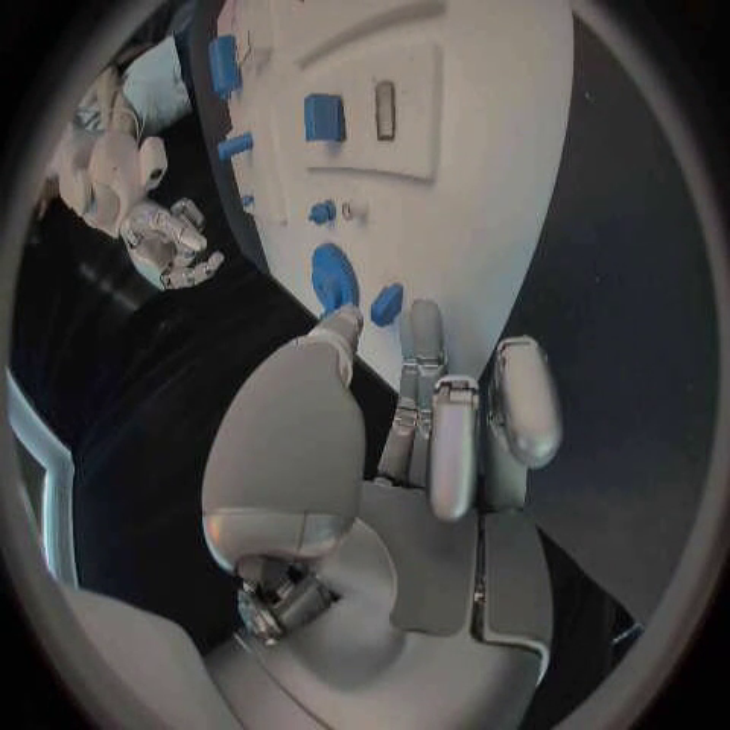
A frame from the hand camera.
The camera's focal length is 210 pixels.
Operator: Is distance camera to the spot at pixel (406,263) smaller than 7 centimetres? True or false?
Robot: false
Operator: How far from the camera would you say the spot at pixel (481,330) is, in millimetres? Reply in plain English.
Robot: Seen from the camera, the spot at pixel (481,330) lies at a depth of 115 millimetres.
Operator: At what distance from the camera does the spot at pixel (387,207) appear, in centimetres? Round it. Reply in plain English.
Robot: The depth of the spot at pixel (387,207) is 12 centimetres.
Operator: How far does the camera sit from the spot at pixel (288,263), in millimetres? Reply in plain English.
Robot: The spot at pixel (288,263) lies at roughly 277 millimetres from the camera.
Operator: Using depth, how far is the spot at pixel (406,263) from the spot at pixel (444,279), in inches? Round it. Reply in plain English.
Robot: A straight line from the spot at pixel (406,263) to the spot at pixel (444,279) would be 1 inch long.
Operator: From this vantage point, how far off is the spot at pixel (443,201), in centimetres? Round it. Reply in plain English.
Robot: The camera is separated from the spot at pixel (443,201) by 9 centimetres.
